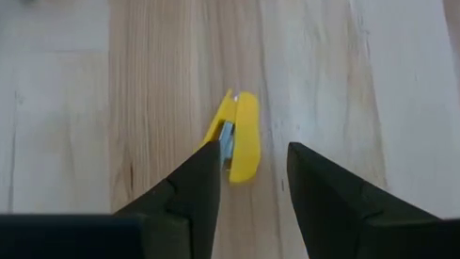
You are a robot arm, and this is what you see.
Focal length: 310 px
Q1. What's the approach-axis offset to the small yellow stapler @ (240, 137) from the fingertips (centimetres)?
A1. 2.2cm

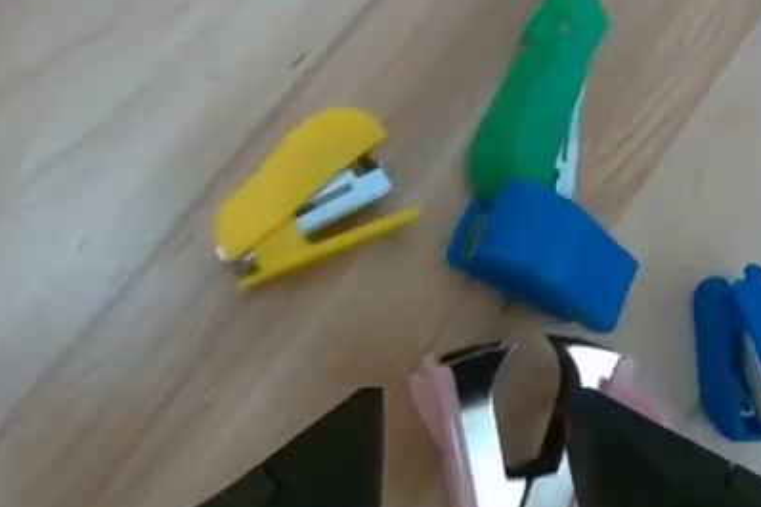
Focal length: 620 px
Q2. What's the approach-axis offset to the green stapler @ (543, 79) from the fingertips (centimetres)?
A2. 4.5cm

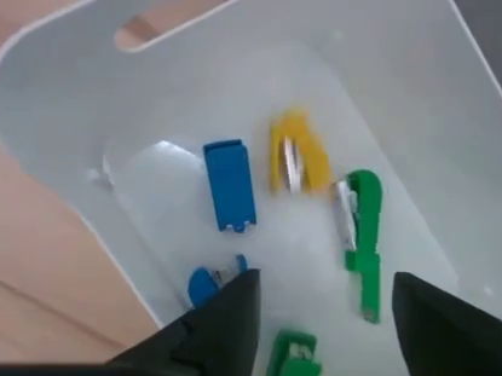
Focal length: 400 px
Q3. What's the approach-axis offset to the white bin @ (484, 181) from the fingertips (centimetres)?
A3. 5.5cm

